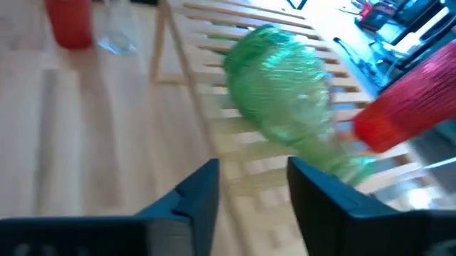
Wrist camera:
In a depth map where nearer surfaces are rendered brighter, which of the red bottle at pixel 68,11 or the ribbed red vase at pixel 415,104 would appear darker?

the red bottle

If someone meant to list the red bottle at pixel 68,11 and the ribbed red vase at pixel 415,104 from left to right but mistakenly went right to left, which would they name first, the ribbed red vase at pixel 415,104 or the red bottle at pixel 68,11?

the ribbed red vase

Which direction should the green vase at pixel 279,88 be nudged, right or left, to bring it sideways toward the ribbed red vase at pixel 415,104 in the picture?

right

Would the red bottle at pixel 68,11 survive a crop that discards the left half of the image?

no

Which has less clearance from the photo's bottom edge, the red bottle at pixel 68,11 or the green vase at pixel 279,88?

the green vase

If the image were displayed upside down on a monitor, which of the red bottle at pixel 68,11 or the ribbed red vase at pixel 415,104 would a viewer see further down the screen?

the red bottle

